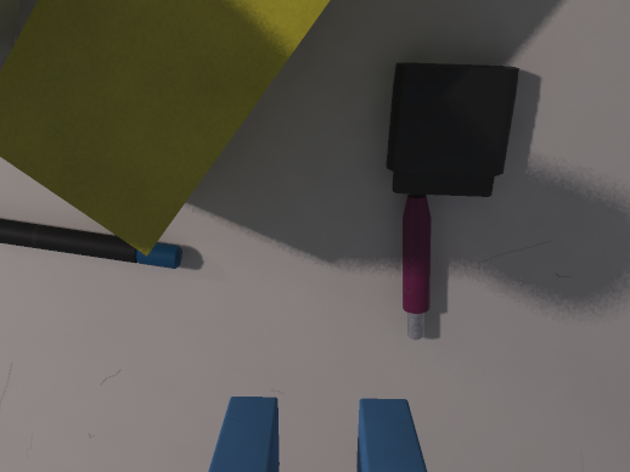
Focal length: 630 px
Cam-frame fingertip up/down to face the plug at pixel (450, 127):
Up.
Cam-frame fingertip up/down to face point (443, 68):
Up.
the plug at pixel (416, 263) along-axis distance ahead of gripper:
10.4 centimetres.
